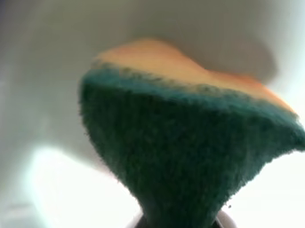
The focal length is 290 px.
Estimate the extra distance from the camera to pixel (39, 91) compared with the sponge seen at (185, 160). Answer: approx. 1.2 inches
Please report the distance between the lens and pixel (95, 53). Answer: approx. 3.6 inches
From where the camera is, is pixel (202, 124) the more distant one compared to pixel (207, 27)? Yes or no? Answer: no
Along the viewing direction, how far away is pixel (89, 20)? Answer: approx. 3.5 inches
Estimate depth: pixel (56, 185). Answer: approx. 4.3 inches
